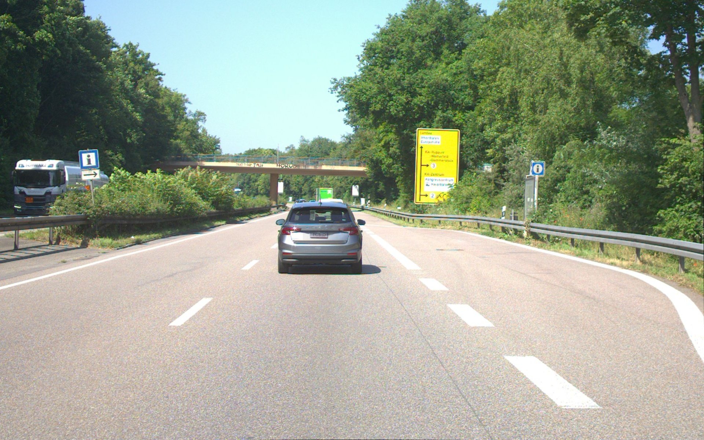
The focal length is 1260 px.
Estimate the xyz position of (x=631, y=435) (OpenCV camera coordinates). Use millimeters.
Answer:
(1859, 1444, 8287)

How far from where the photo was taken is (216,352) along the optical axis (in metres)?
12.6

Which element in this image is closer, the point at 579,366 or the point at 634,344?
the point at 579,366

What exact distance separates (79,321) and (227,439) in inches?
308

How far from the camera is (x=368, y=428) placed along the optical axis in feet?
27.7

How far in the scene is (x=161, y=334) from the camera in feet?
46.1

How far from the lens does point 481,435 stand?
330 inches

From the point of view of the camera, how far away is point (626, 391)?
33.3 ft

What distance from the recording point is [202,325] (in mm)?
15052

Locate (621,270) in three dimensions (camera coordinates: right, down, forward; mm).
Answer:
(5989, 1191, 27651)

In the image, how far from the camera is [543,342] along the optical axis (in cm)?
1360

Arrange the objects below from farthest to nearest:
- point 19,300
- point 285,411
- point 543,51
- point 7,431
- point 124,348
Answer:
point 543,51 > point 19,300 > point 124,348 > point 285,411 > point 7,431

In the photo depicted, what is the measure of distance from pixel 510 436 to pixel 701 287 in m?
14.9

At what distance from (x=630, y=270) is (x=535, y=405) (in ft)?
60.6

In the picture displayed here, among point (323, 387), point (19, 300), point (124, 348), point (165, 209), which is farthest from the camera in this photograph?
point (165, 209)

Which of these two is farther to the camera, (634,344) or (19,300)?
(19,300)

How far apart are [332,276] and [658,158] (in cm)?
1475

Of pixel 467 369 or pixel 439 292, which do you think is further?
pixel 439 292

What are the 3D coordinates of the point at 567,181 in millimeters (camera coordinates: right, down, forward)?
(9306, -1447, 53602)

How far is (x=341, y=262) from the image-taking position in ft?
78.3

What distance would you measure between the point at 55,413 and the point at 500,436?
319cm

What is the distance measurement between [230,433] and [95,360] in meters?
3.92

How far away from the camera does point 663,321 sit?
1585 centimetres
